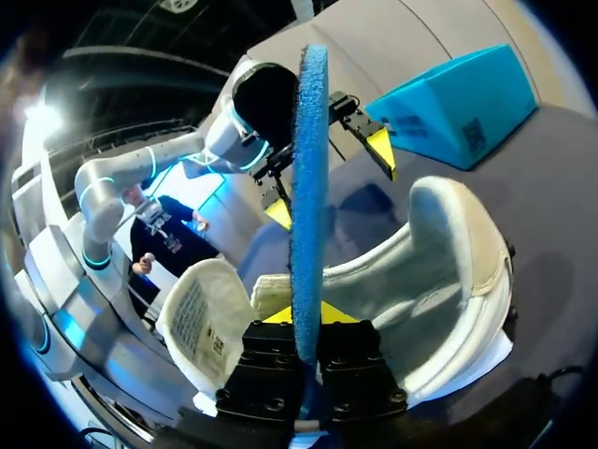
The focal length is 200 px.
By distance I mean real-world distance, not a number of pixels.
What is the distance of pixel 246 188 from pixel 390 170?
2.001 metres

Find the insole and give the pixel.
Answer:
(308, 178)

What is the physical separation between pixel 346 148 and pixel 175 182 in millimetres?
1779

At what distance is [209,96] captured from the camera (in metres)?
4.391

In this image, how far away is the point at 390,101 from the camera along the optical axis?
0.976 feet

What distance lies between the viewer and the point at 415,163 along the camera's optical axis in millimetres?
341

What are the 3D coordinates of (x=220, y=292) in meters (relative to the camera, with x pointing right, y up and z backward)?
(-0.051, -0.035, -0.098)

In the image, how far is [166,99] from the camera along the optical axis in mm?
3178

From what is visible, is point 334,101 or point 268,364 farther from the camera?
point 334,101

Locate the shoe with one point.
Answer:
(439, 270)

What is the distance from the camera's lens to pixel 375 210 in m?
0.324

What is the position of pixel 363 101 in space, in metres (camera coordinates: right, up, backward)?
(0.426, 1.064, -1.340)

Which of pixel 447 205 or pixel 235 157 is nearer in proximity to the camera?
pixel 447 205

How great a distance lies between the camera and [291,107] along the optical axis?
0.553 feet

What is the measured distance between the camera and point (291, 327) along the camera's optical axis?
0.082m

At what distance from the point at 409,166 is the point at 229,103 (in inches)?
14.45

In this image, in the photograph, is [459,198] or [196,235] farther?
[196,235]

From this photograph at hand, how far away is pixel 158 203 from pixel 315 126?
1492mm

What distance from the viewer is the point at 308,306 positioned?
0.063 meters
